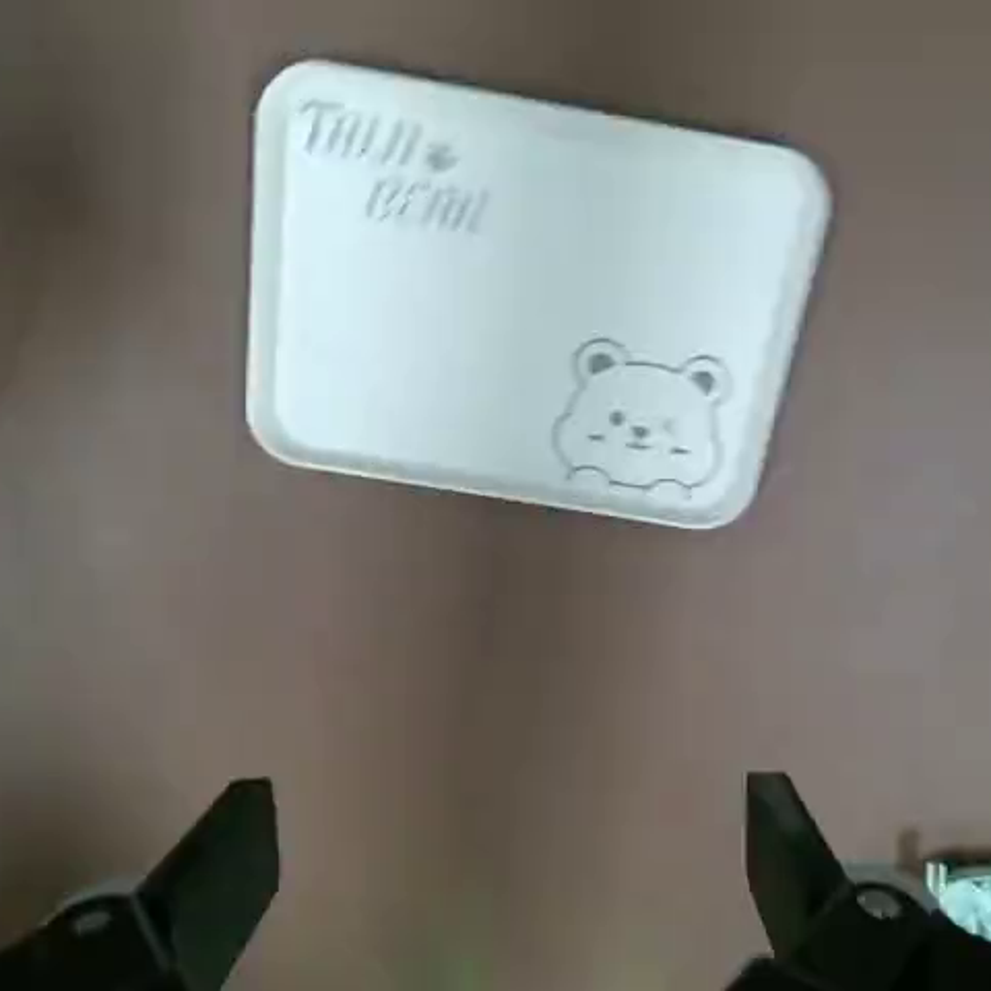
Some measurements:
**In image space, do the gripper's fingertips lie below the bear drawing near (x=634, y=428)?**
Yes.

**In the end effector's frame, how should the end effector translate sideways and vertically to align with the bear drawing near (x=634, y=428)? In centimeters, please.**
Shift 5.1 cm to the right and 5.9 cm up.

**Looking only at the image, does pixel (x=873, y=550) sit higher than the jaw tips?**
Yes.

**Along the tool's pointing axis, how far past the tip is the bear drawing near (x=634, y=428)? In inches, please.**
13.4 in or so.

